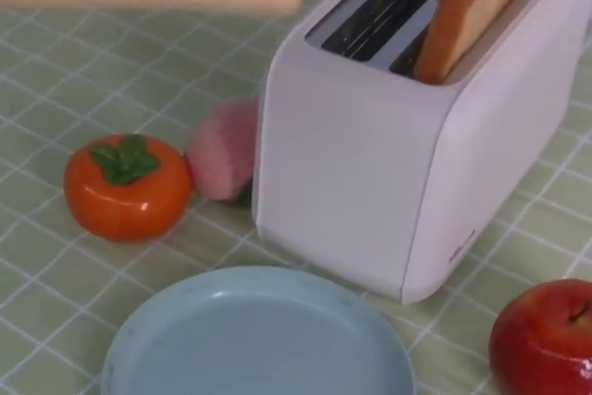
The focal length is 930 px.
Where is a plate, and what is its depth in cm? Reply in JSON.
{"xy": [260, 392], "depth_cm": 57.8}
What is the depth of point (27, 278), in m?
0.661
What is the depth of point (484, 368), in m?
0.580
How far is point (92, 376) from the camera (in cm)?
59.9
